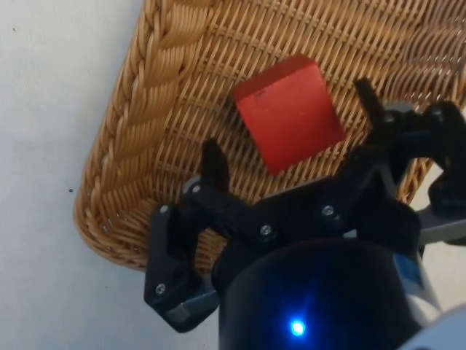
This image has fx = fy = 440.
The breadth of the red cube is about 0.05 m.
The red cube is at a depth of 0.25 m.
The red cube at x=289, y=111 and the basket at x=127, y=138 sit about 0.10 m from each other.
